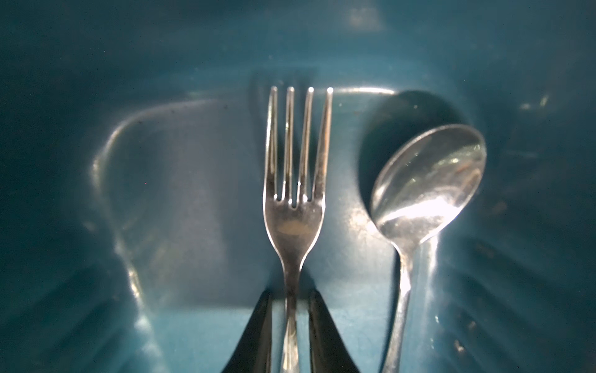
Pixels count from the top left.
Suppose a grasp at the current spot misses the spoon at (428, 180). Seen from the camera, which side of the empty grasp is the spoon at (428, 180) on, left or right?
Right
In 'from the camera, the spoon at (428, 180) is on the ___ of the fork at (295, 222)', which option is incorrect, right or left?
Left
